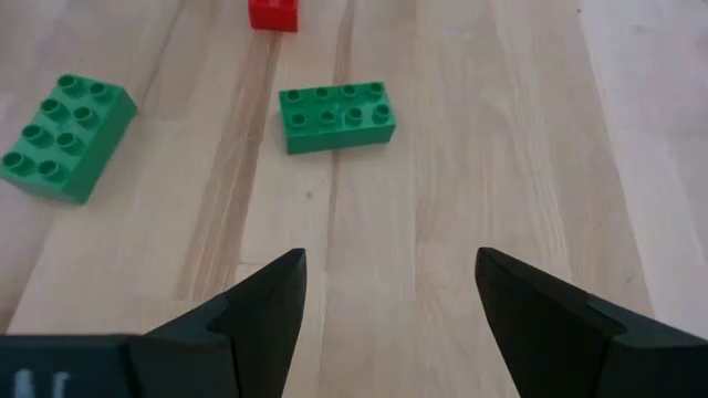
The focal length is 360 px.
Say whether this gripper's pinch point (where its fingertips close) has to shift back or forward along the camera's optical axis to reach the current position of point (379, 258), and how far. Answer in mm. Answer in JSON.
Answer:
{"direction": "forward", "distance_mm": 83}

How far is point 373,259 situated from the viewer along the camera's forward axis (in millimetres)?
191

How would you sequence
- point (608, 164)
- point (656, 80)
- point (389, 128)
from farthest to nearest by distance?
point (656, 80) → point (608, 164) → point (389, 128)

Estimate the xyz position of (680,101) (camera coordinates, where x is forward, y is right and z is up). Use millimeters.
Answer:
(269, 248, 76)

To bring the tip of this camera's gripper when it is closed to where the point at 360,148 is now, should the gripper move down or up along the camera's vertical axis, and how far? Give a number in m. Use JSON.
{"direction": "up", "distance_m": 0.050}

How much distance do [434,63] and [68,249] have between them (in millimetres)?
243

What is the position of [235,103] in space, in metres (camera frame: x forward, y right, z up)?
(0.218, -0.072, 0.060)

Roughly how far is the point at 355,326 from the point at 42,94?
0.220 m

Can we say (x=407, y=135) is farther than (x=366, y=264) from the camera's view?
Yes

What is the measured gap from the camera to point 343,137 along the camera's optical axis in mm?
204

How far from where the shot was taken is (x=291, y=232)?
191mm

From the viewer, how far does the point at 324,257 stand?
0.619 feet

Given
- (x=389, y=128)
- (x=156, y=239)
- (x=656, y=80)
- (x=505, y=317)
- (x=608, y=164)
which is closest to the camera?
(x=505, y=317)

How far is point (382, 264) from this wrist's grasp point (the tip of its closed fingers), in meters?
0.083

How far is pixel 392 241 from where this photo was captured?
197 mm

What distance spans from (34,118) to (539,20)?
0.341 meters

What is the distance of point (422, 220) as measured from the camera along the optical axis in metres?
0.204

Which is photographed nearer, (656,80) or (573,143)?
(573,143)

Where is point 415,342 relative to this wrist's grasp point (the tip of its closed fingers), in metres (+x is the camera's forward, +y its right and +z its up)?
(0.069, 0.020, -0.052)

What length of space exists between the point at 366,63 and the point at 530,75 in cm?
12.1

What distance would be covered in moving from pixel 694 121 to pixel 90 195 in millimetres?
401

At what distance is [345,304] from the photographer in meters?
0.181

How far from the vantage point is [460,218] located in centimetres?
20.7

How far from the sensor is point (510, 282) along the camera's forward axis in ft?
0.279

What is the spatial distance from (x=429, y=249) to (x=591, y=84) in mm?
188

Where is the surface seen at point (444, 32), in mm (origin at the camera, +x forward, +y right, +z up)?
(264, 67, 125)
